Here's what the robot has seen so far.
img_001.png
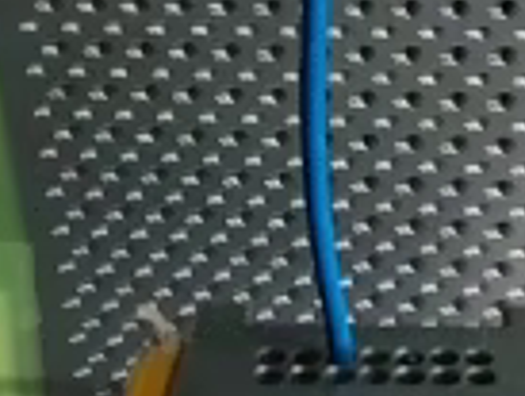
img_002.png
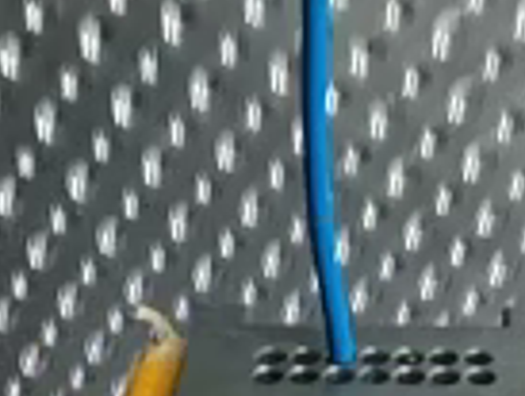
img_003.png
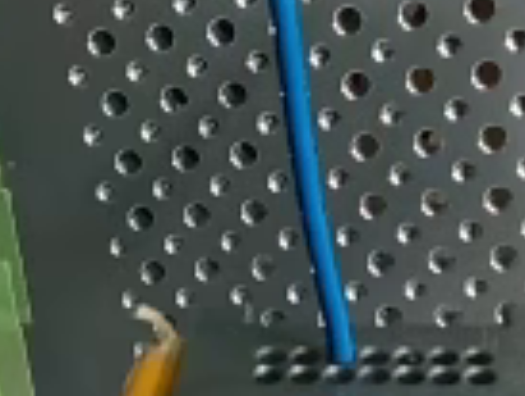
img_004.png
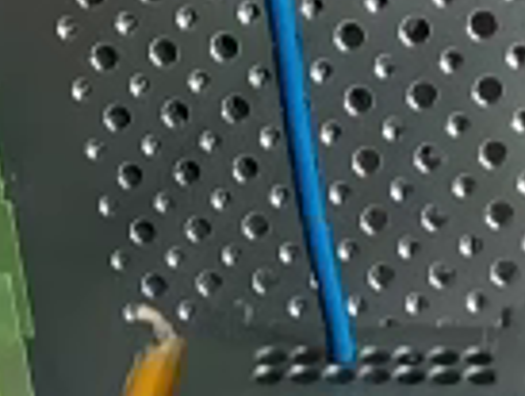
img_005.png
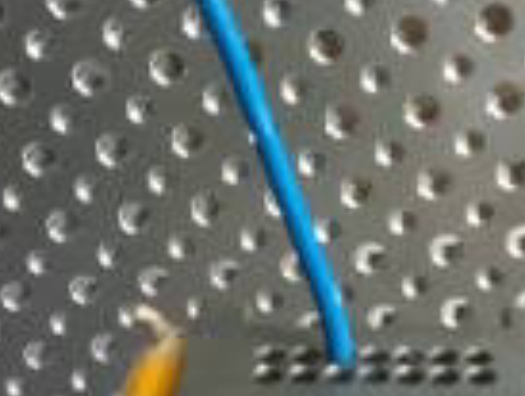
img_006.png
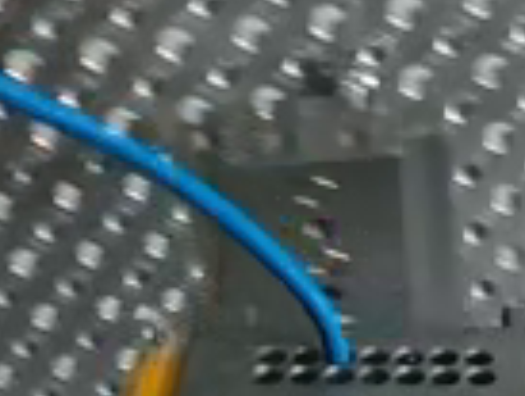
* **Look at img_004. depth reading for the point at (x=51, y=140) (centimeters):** 39
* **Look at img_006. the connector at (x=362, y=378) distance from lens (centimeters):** 12
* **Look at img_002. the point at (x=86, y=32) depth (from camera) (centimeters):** 27
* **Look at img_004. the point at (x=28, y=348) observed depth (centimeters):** 42
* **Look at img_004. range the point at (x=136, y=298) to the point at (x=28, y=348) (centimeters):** 5
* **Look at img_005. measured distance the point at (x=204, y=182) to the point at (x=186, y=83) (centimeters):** 3
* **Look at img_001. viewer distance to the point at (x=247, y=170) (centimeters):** 53
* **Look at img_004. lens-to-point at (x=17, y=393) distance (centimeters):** 43
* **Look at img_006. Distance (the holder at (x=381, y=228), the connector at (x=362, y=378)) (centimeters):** 6
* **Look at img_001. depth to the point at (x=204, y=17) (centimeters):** 50
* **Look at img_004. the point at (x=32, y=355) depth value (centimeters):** 42
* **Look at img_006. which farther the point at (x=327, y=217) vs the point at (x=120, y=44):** point at (x=120, y=44)
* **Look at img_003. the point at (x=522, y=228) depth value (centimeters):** 36
